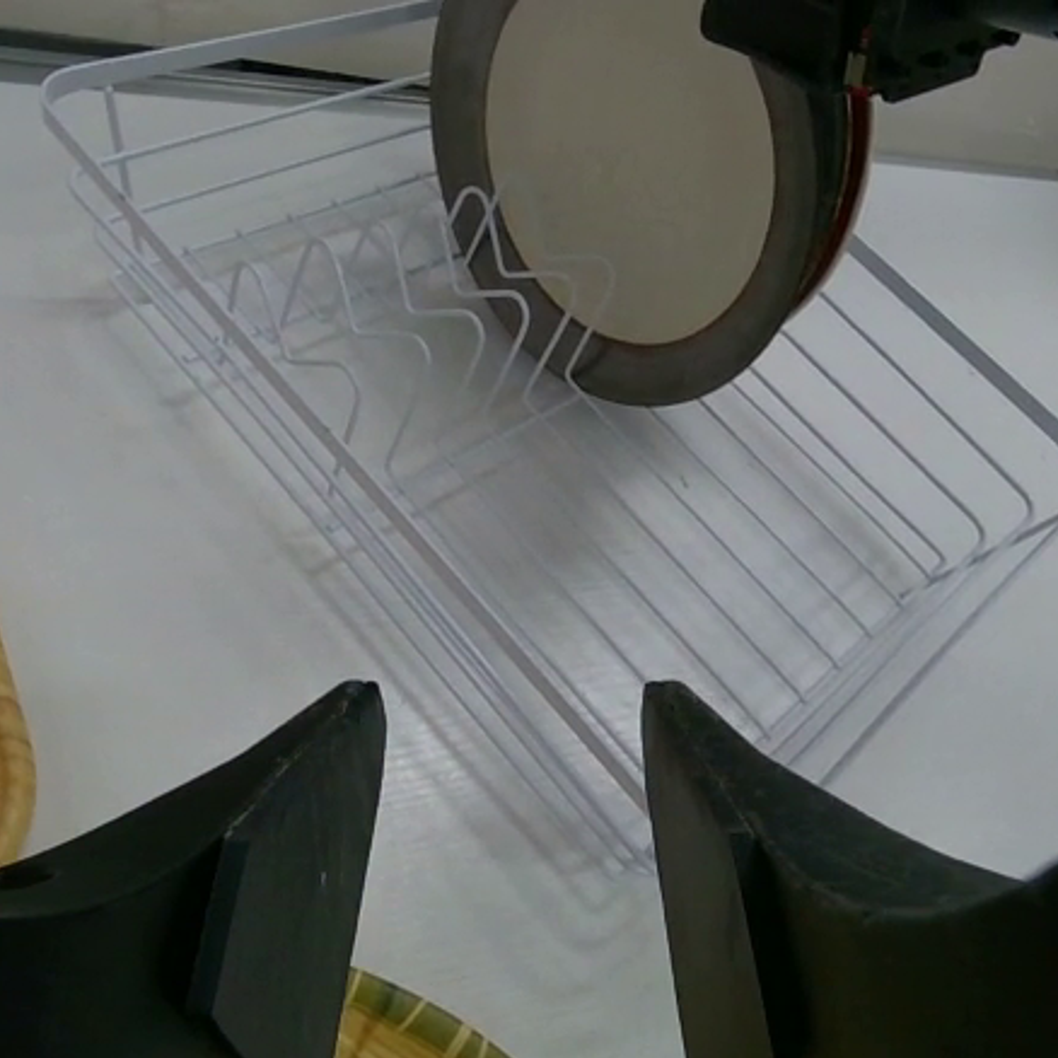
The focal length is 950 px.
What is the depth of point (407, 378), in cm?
49.9
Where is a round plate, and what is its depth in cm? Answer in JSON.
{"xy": [631, 143], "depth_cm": 41.7}
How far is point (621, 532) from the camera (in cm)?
49.0
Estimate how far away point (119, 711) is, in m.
0.370
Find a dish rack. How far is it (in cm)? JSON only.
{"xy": [783, 542], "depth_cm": 51.9}
